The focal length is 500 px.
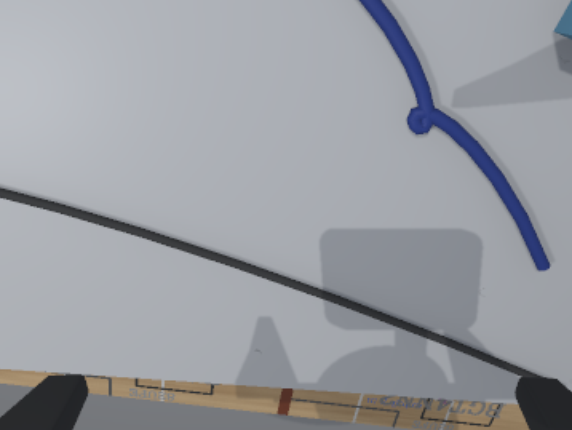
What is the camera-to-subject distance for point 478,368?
0.25m

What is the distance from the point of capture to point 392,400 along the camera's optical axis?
261 mm

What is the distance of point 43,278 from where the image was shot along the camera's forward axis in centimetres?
23.0

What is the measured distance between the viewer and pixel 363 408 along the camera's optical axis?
0.864ft

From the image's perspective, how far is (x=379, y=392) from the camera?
0.846ft

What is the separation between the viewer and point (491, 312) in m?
0.24

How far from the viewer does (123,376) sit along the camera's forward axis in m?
0.25

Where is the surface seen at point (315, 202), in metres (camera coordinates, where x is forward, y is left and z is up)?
(0.212, -0.013, 0.005)

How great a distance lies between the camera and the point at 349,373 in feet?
0.83

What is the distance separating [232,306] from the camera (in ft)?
0.77

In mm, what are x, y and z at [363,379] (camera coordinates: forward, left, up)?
(254, -41, -87)
